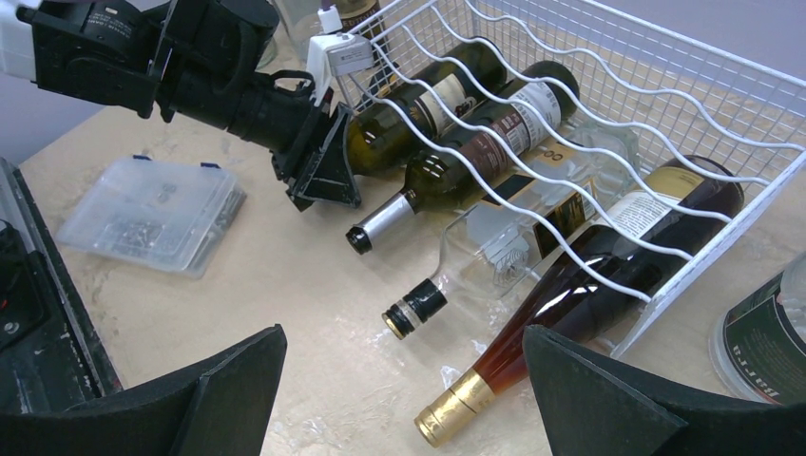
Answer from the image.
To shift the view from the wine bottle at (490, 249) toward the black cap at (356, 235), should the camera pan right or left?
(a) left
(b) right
(a)
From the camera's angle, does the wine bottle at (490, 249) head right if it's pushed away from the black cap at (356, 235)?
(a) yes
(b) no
(a)
